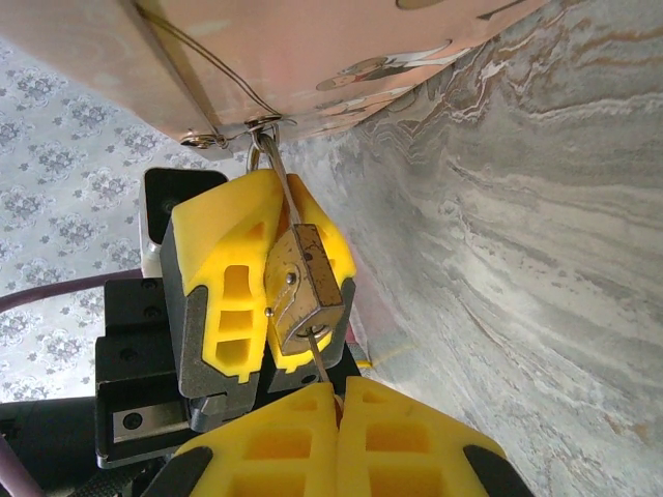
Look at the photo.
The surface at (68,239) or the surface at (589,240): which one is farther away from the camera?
surface at (68,239)

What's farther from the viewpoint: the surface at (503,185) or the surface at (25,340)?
surface at (25,340)

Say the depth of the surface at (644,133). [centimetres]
6.9

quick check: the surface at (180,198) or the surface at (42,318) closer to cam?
surface at (180,198)

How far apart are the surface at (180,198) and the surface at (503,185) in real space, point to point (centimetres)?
15.0

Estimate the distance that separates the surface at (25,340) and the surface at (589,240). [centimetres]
77.4

